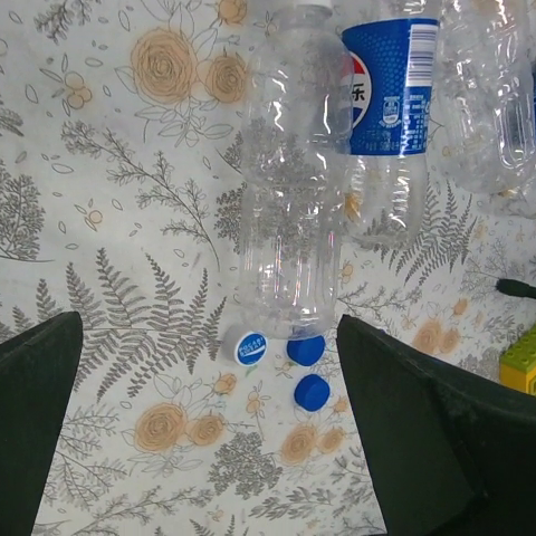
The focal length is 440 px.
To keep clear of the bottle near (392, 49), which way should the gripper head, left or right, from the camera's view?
left
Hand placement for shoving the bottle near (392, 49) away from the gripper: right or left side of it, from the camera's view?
left
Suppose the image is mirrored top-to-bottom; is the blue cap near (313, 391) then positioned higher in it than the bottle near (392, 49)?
yes
